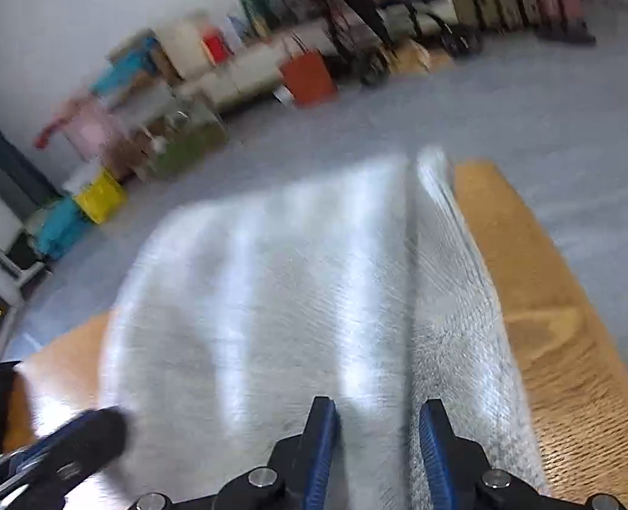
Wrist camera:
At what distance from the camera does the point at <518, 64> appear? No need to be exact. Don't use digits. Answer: one hundred forty-seven centimetres
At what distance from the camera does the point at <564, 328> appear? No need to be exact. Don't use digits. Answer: nineteen centimetres
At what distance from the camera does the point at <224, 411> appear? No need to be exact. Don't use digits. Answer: seventeen centimetres
